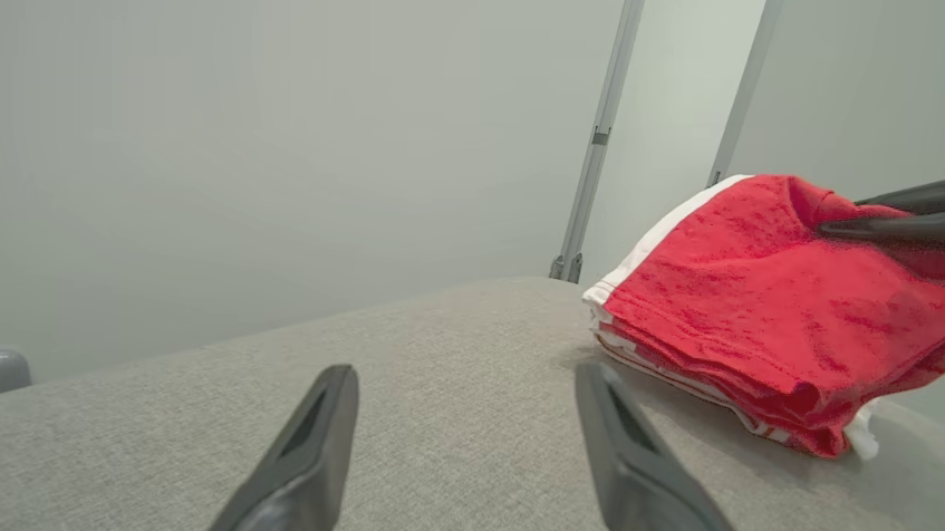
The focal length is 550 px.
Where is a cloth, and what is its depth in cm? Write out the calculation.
Location: (798, 324)
Edge pixels: (653, 228), (933, 380)
Apparent size = √((933 − 653)² + (380 − 228)²) = 319 px
Actual size ≈ 17.7 cm
Distance = focal length × actual size ÷ apparent size = 550 × 17.7 ÷ 319 = 30.5 cm
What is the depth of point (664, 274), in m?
0.344
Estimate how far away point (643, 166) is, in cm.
119.8
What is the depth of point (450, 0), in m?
0.716
